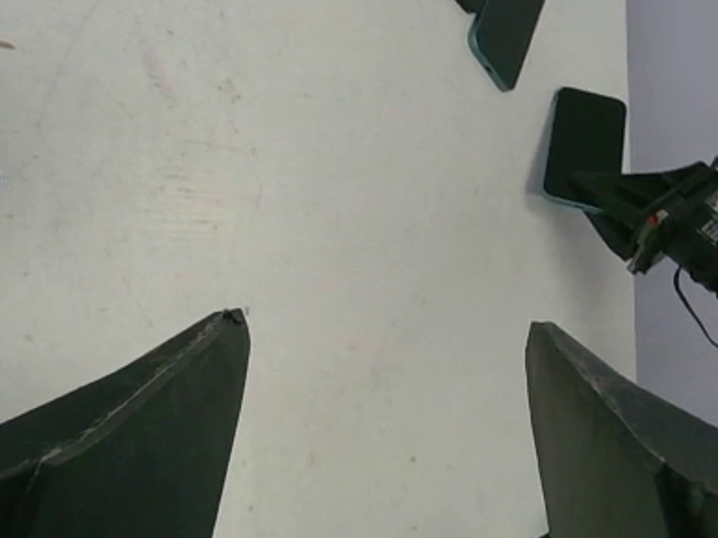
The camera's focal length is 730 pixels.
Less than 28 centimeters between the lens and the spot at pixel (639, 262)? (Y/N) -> N
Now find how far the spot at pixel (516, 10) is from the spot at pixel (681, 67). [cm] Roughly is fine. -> Close to 32 centimeters.
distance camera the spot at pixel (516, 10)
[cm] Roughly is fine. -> Around 65 centimeters.
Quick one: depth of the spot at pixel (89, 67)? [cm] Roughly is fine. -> About 36 centimeters.
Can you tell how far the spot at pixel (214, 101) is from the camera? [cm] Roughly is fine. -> The depth is 42 centimeters.
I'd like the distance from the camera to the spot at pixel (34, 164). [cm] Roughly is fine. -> About 34 centimeters from the camera.
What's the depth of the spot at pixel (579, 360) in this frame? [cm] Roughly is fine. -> 12 centimeters or so.
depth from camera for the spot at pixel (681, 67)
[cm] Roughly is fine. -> Depth: 85 centimeters.
